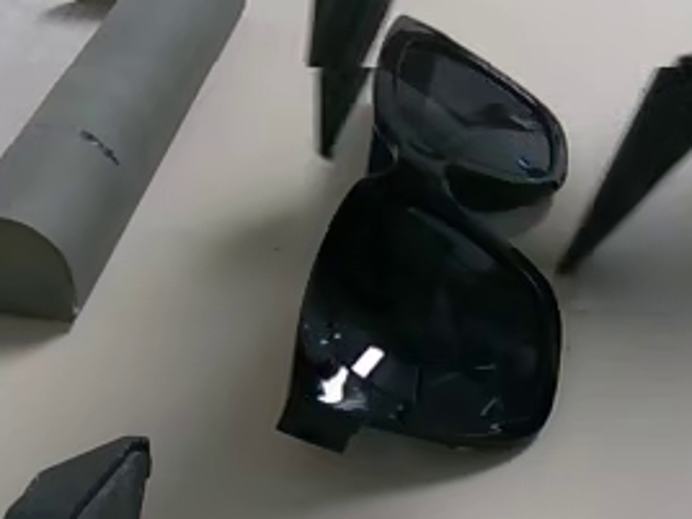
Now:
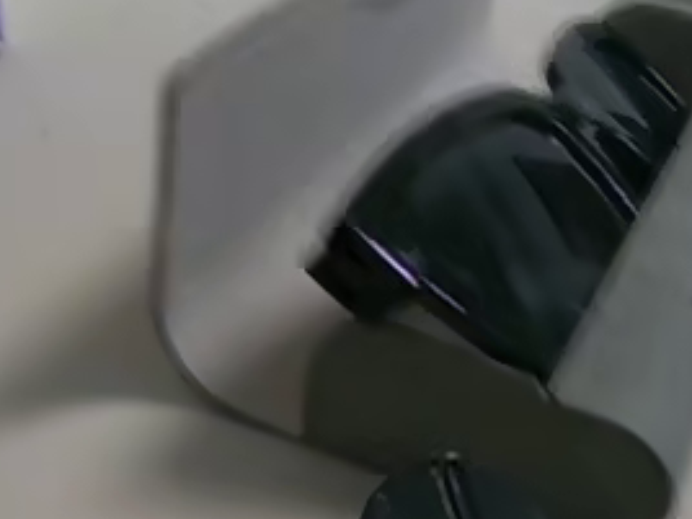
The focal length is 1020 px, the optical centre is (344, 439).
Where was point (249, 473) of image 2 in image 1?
out of view
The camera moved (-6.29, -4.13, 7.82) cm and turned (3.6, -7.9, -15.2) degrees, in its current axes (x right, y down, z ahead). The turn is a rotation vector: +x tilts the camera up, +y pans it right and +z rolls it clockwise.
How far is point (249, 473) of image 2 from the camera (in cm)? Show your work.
Match in image 1: out of view, so can't triangulate
Estimated depth ≈ 16.1 cm
